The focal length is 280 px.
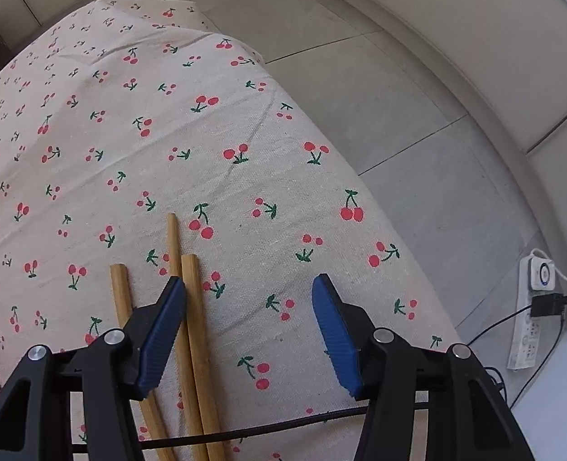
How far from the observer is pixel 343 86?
1.574 feet

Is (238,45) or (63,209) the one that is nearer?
(63,209)

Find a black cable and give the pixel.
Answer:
(255, 431)

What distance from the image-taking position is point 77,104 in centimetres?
14.6

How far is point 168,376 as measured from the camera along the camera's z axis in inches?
4.47

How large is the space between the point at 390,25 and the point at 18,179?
2.456ft

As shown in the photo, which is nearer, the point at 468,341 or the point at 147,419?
the point at 147,419

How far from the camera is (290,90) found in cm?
47.2

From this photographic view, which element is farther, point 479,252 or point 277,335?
point 479,252

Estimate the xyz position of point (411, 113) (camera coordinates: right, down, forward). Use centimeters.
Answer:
(25.7, -22.0, 47.0)

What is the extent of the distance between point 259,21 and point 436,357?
720 mm

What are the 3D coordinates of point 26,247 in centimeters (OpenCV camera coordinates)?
(-16.6, 1.5, 12.5)

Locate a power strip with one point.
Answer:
(527, 346)

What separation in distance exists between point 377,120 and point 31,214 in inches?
20.14

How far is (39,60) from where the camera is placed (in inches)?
6.54

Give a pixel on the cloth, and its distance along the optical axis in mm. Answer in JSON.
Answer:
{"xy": [239, 239], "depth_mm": 132}

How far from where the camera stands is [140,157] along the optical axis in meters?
0.143

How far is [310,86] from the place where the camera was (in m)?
0.477

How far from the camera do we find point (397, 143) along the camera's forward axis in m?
0.450

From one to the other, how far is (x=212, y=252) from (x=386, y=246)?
0.279 feet
